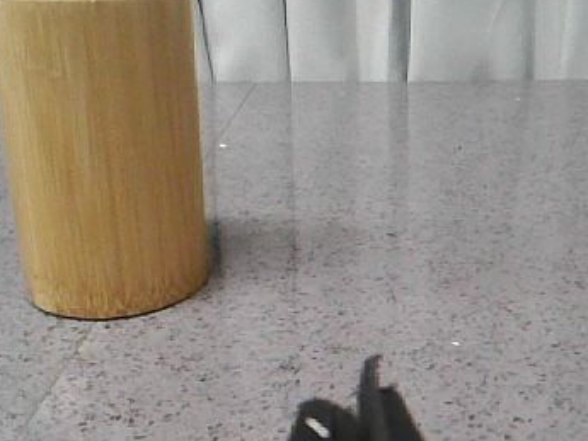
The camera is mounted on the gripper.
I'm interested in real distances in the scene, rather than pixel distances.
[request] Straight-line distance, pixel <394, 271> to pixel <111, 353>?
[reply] Around 13.3 centimeters.
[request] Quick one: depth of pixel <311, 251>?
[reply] Around 41.4 centimeters.
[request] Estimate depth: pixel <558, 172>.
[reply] Around 50.9 centimeters.
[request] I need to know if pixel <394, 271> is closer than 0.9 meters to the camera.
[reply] Yes.
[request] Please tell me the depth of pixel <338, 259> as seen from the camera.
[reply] Around 40.2 centimeters.
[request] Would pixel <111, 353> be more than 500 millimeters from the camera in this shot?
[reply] No.
